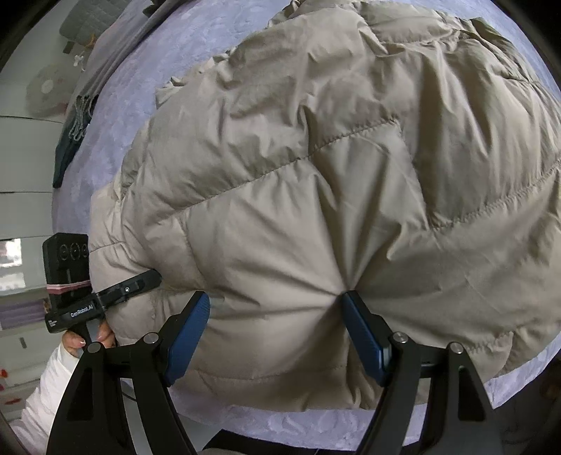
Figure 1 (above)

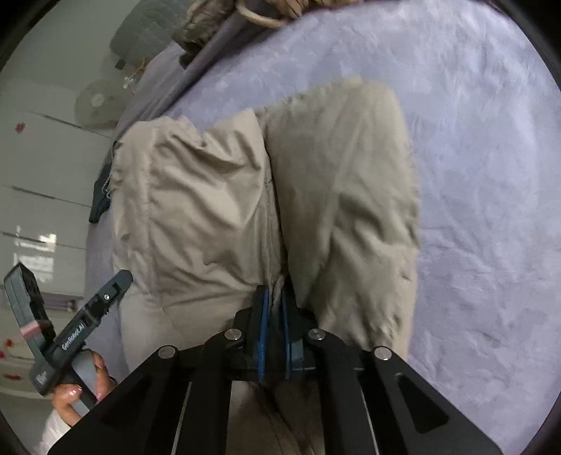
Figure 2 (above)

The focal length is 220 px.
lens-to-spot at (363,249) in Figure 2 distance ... 3.3 in
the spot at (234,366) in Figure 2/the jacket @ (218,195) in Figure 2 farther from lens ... the jacket @ (218,195) in Figure 2
